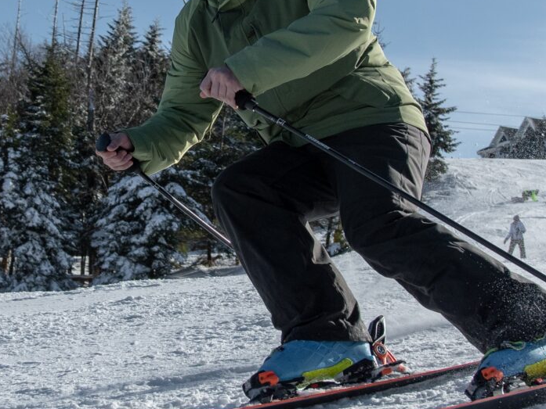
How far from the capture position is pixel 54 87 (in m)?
30.8

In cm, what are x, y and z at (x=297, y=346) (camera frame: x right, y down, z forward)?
(8, 47, 276)

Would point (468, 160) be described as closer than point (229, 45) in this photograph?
No

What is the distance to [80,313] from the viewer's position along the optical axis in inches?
260

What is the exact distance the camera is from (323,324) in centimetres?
284

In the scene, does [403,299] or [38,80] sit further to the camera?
[38,80]

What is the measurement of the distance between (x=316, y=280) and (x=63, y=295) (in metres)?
7.86

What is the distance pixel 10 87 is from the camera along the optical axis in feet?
128

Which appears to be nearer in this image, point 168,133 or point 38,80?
point 168,133

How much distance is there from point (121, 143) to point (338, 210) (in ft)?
2.91

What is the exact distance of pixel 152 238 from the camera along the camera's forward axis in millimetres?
27907

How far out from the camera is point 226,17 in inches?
121

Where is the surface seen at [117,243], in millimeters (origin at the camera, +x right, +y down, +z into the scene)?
(-5359, 1314, 28185)

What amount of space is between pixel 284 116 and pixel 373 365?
3.06ft

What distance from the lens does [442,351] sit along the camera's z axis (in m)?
3.69

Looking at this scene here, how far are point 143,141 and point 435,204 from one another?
131 feet

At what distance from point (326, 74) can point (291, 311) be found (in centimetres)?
84

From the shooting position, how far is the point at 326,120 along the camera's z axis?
293 centimetres

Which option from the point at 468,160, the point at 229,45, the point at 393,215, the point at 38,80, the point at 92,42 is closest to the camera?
the point at 393,215

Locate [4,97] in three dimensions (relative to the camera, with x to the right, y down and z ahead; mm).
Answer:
(-12623, -5056, 38038)

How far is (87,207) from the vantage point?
3167 centimetres

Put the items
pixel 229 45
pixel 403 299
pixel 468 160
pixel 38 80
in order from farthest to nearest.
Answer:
pixel 468 160, pixel 38 80, pixel 403 299, pixel 229 45

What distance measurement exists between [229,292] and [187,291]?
2.55 ft
